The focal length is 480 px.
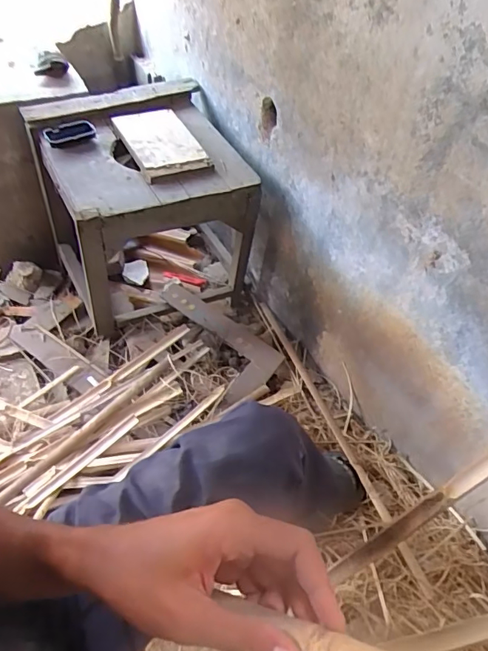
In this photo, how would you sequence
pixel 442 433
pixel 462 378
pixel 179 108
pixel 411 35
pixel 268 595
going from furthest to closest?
pixel 179 108 > pixel 442 433 > pixel 462 378 > pixel 411 35 > pixel 268 595

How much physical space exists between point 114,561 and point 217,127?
1.145m

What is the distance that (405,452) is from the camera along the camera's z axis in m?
1.061

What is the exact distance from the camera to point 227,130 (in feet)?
4.001

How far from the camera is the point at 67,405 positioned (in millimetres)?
1095

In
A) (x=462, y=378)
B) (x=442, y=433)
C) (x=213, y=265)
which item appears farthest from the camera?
(x=213, y=265)

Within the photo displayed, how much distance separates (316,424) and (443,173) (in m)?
0.637

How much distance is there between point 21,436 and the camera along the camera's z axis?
1.011 m

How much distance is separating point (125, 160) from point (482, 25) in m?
0.739

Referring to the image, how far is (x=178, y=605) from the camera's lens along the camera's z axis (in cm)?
26.6

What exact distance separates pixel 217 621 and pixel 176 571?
0.114 feet

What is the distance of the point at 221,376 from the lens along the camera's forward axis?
1.133m

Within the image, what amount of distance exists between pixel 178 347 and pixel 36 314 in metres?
0.391

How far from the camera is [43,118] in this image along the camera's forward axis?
109.4 cm

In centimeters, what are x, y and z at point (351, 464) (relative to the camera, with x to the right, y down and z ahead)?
(22.8, 29.6, 101.8)

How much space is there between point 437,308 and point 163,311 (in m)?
0.727

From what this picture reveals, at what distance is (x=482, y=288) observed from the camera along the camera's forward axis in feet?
2.405

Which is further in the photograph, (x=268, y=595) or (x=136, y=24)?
(x=136, y=24)

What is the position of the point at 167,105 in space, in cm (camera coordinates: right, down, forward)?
(-19.4, -55.8, 121.6)

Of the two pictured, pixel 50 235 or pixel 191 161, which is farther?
pixel 50 235

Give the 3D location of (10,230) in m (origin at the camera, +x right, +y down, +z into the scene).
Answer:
(-0.636, -0.259, 1.303)

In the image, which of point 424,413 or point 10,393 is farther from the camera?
point 10,393

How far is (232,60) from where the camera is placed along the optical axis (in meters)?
1.136
